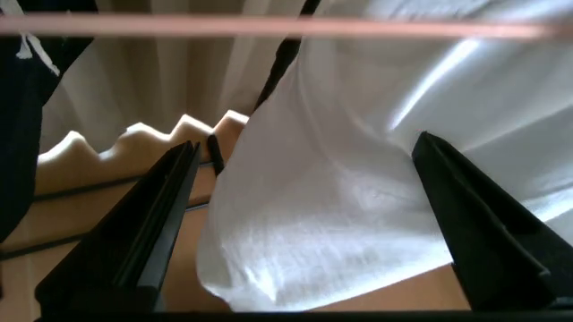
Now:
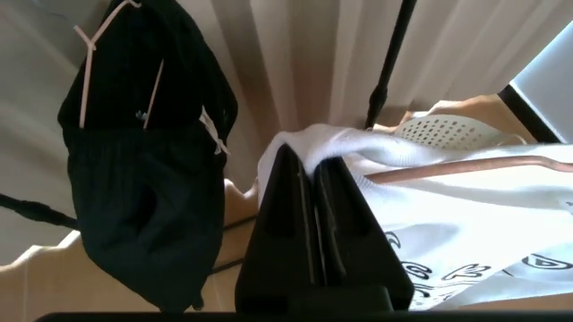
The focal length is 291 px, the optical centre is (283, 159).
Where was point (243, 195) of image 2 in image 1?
[99, 155]
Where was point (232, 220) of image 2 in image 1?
[74, 184]
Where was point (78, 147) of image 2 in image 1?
out of view
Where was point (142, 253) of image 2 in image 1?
out of view
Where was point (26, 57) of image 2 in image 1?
out of view
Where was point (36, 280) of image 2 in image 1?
out of view
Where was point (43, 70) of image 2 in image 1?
out of view
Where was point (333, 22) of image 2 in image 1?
out of view
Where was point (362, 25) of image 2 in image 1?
out of view
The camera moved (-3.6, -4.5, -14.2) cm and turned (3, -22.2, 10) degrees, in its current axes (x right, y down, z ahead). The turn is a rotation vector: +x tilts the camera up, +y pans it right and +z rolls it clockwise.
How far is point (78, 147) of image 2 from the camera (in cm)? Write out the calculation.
Same point in image 1: out of view, so can't triangulate
Depth by eye ≈ 29.3 cm
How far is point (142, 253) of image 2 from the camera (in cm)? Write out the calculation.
Same point in image 1: out of view, so can't triangulate
Depth by eye ≈ 37.3 cm
